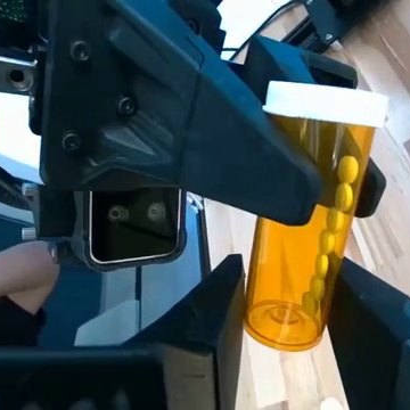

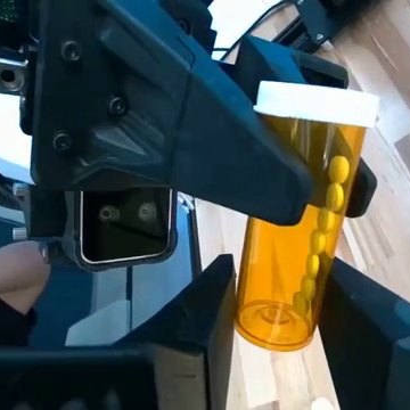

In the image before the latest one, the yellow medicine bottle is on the right.
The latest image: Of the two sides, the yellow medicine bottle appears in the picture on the right.
